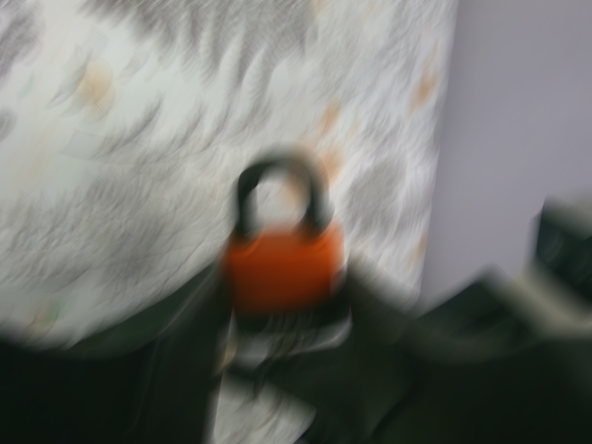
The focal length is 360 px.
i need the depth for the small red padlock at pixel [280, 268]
13 centimeters
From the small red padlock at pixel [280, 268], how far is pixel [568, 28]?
58 centimeters
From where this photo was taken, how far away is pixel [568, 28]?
48 centimeters
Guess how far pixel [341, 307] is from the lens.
14 centimeters
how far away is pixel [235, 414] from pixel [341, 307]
16 centimeters
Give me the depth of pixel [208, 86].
18 centimeters
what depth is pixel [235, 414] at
24 centimeters
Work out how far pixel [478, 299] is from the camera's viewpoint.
18 centimeters
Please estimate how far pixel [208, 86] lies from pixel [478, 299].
17 centimeters
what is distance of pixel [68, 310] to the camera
14 centimeters
